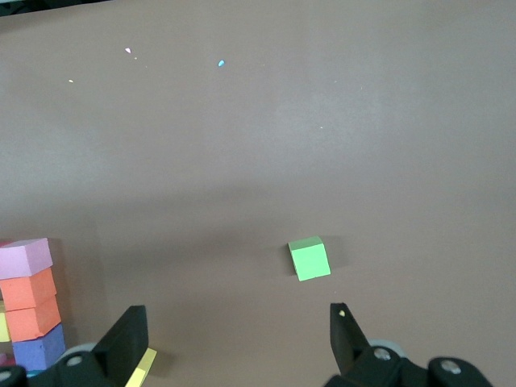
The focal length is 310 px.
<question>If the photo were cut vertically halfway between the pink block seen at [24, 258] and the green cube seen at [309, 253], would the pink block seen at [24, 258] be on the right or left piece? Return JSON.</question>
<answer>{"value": "left"}</answer>
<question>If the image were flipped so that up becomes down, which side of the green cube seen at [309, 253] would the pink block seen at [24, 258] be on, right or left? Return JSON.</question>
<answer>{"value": "left"}</answer>
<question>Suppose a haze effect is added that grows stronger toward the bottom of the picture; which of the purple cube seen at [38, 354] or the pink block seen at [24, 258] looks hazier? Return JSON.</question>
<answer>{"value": "the purple cube"}</answer>
